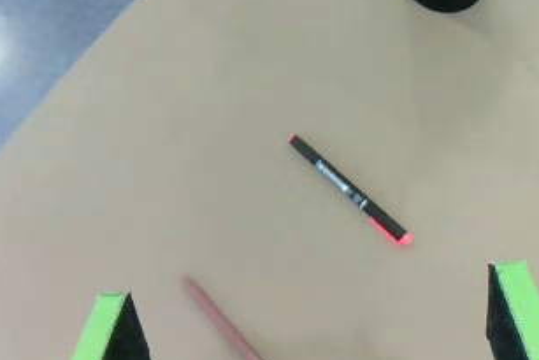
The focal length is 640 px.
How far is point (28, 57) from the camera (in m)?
1.698
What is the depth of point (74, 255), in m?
0.530
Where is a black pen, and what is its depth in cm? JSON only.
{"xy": [362, 201], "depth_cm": 52.6}
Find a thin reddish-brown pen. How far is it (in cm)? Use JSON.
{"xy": [225, 327], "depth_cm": 49.6}
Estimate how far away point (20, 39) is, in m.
1.722
